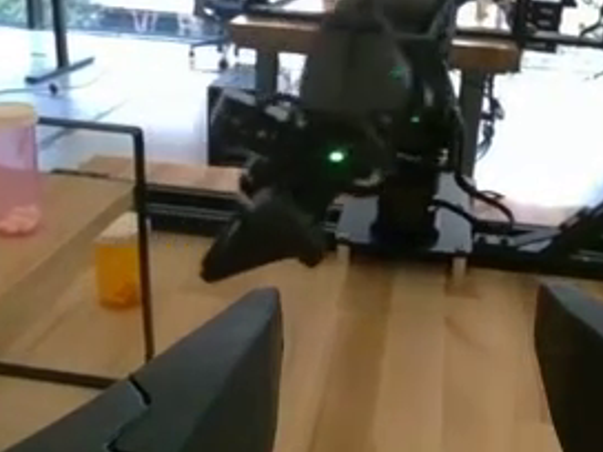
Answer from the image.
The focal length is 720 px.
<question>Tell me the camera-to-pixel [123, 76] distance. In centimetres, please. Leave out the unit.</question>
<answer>434.5</answer>
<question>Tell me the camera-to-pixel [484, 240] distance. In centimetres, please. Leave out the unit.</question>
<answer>66.9</answer>
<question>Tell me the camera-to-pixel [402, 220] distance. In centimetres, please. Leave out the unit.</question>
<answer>67.4</answer>
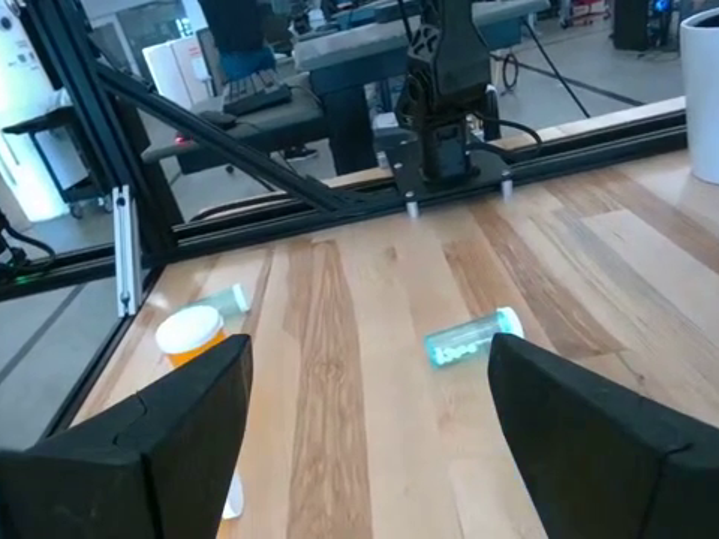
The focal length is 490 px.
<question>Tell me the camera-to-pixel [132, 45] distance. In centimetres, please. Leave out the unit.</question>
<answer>458.4</answer>
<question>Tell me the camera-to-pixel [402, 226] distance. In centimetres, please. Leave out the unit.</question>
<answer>54.1</answer>
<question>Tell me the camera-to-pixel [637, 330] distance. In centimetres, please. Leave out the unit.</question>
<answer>33.0</answer>
